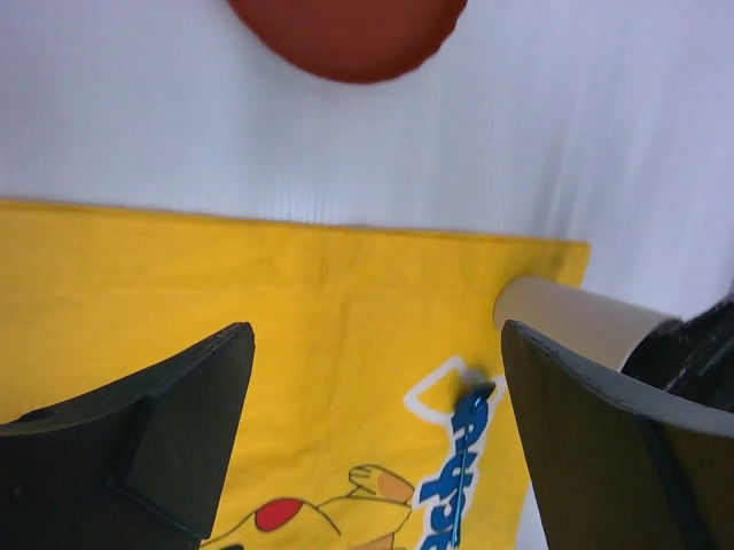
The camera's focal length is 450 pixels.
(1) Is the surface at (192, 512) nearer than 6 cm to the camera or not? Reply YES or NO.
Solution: NO
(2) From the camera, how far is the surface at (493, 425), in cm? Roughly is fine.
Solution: approx. 44 cm
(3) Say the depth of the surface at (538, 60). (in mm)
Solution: approx. 346 mm
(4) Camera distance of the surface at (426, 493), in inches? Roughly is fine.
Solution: approx. 16 in
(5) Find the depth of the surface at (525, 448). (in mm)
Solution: approx. 124 mm
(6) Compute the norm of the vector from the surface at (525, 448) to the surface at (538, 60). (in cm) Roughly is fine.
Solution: approx. 32 cm
